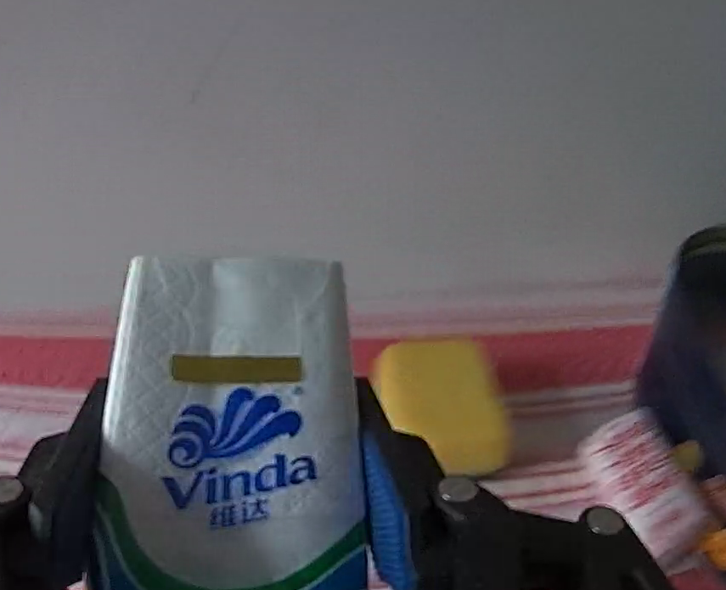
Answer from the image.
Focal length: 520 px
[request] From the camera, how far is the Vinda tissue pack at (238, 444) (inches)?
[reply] 3 in
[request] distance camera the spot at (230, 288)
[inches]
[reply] 4 in
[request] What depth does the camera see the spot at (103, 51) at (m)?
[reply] 0.23 m
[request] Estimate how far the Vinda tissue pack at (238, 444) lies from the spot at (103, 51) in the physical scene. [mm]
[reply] 236 mm
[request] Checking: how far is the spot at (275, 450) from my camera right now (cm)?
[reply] 9 cm
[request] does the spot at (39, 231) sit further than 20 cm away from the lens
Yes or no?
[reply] yes
